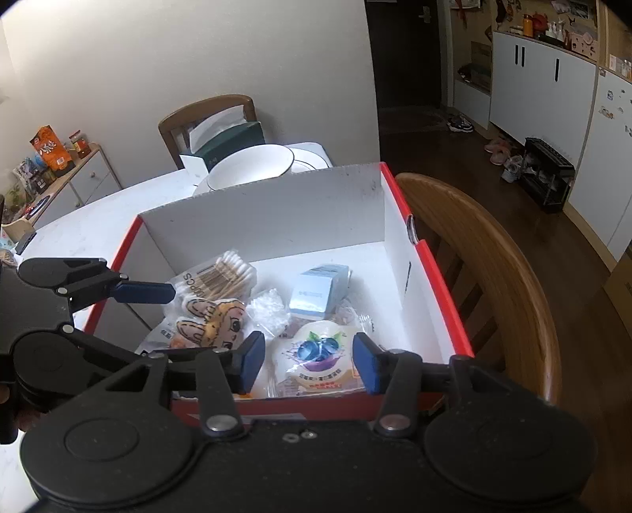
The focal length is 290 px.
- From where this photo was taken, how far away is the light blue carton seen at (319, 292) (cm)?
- Looks like 23.2 cm.
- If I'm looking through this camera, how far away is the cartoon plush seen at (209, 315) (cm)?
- Approximately 20.5 cm.
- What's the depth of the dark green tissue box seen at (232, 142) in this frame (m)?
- It's roughly 0.493 m from the lens.
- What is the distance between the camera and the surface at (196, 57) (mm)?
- About 889 mm from the camera.
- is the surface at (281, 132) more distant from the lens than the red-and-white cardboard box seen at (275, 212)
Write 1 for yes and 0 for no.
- 1
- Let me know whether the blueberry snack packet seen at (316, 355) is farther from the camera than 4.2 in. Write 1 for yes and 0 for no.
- 1
